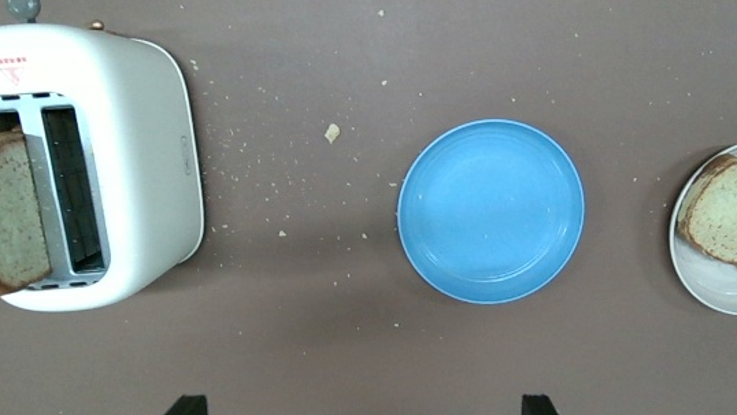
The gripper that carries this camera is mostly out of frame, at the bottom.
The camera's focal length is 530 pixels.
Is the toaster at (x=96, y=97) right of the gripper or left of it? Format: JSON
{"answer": "left"}
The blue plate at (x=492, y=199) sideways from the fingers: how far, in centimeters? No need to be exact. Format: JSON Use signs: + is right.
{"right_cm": 11}
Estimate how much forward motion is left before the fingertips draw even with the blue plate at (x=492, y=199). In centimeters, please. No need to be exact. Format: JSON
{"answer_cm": 42}
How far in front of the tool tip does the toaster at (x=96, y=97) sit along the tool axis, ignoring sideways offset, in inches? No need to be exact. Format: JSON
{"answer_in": 9}
